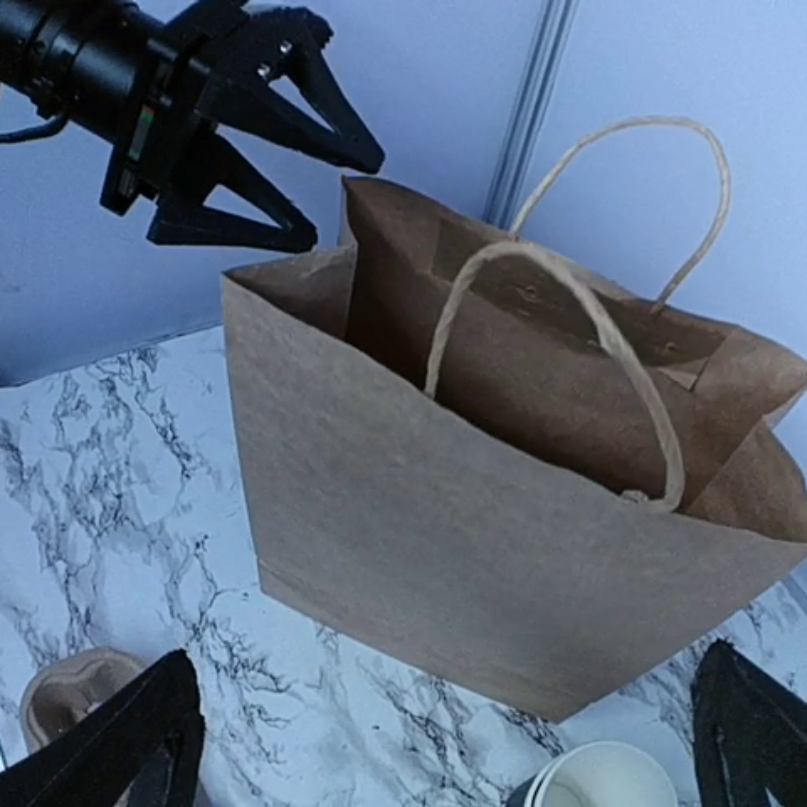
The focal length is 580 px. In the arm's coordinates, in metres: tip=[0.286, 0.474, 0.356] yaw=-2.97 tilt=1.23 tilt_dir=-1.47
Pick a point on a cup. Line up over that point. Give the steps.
Cup: pixel (599, 774)
Spot straight below the gripper: below the picture
Error right in the picture ≈ 0.140 m
Error up in the picture ≈ 0.011 m
Picture right, in the arm's axes = (cos(yaw), sin(yaw)) = (cos(-2.97), sin(-2.97)) = (-0.985, -0.171)
Picture up, in the arm's axes = (-sin(yaw), cos(yaw)) = (0.171, -0.985)
Move = error right × picture right + error up × picture up = 0.140 × (-0.985, -0.171) + 0.011 × (0.171, -0.985) = (-0.136, -0.035) m
New position = tip + move = (0.286, 0.474) + (-0.136, -0.035) = (0.150, 0.439) m
Length of the move = √((-0.136)² + (-0.035)²) = 0.140 m
Lined up to begin with (within 0.02 m)? 0.140 ≥ 0.02, so no
